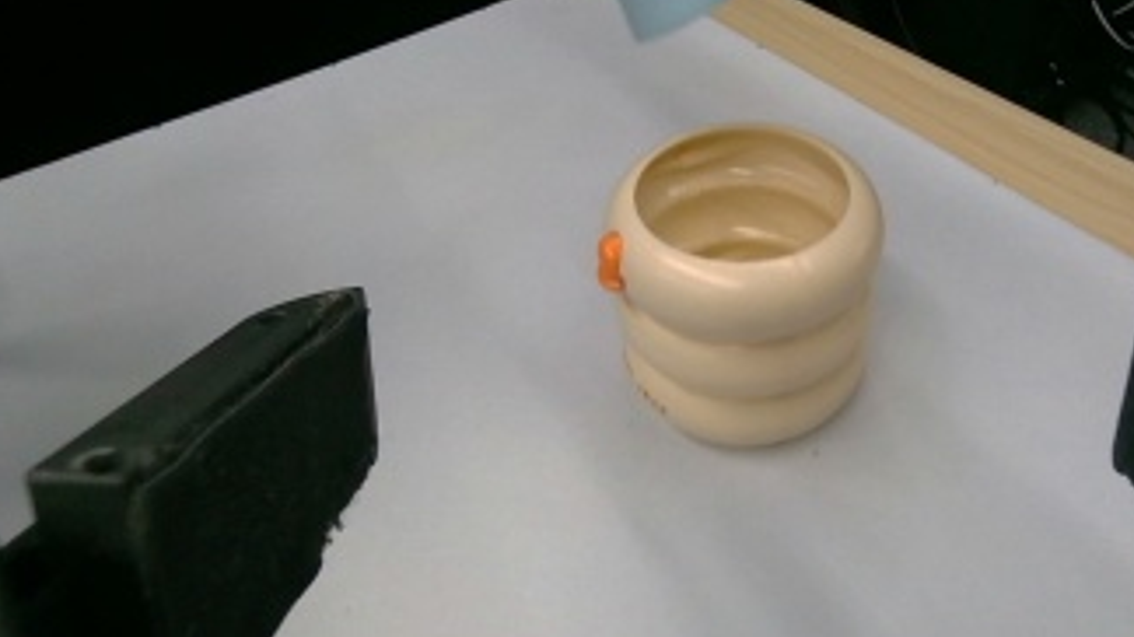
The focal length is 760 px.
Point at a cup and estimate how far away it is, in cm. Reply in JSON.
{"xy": [750, 278], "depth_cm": 24.7}
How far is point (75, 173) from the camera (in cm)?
49.6
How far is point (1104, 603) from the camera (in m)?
0.256
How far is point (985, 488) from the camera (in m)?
0.291
